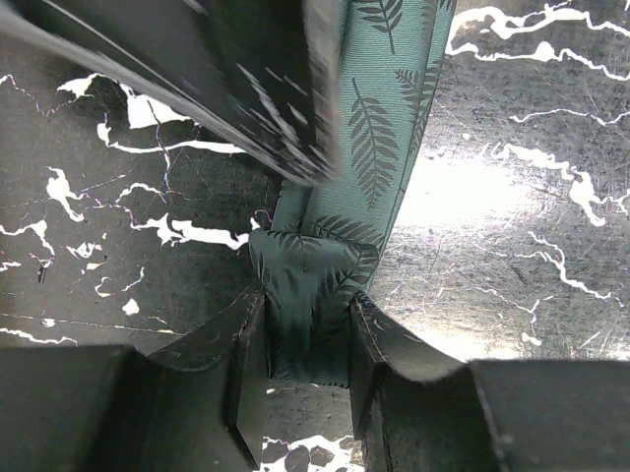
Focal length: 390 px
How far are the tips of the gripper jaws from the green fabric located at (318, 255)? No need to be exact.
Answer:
0.03 metres
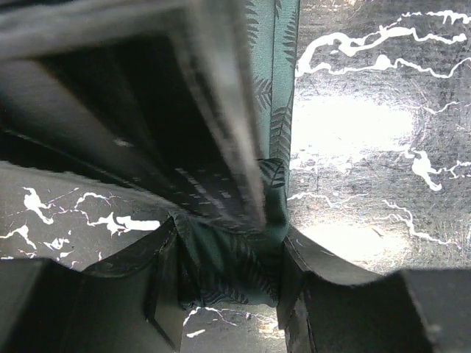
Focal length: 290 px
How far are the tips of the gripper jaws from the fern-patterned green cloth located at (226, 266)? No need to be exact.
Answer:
0.04 metres
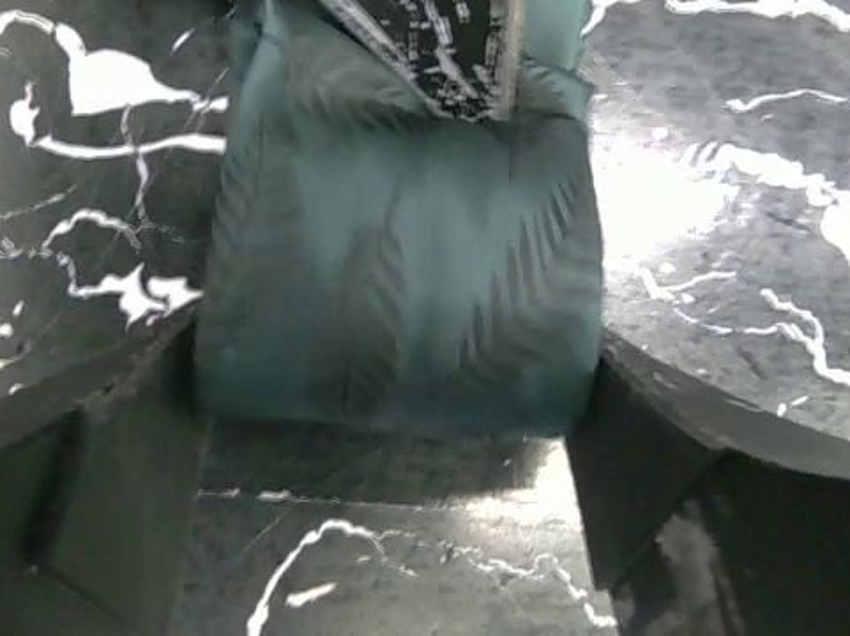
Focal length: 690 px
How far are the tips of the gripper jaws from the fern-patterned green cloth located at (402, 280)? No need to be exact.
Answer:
0.04 metres
